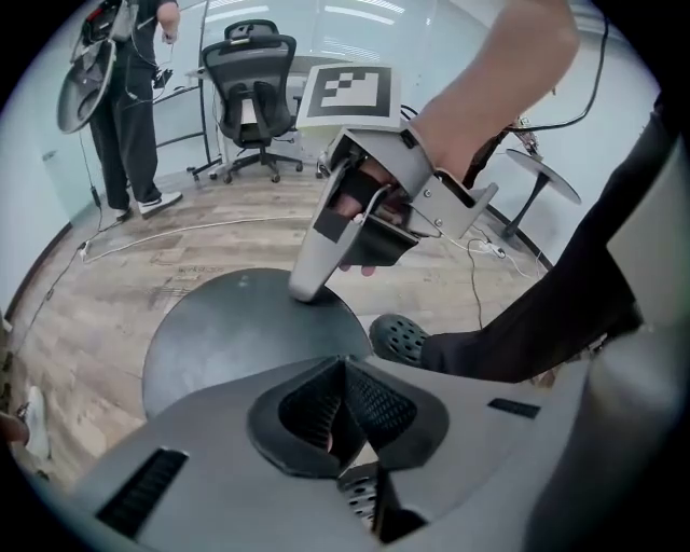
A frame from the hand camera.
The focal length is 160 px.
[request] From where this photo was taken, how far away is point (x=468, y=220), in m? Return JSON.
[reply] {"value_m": 0.099}
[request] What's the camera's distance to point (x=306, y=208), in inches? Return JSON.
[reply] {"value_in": 31.4}
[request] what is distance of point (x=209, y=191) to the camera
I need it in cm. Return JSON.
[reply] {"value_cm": 87.2}
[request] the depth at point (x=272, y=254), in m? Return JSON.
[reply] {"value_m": 0.545}
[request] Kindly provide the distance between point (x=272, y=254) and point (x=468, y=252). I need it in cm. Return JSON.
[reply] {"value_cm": 97.4}
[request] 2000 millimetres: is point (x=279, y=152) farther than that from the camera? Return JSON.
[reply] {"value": false}
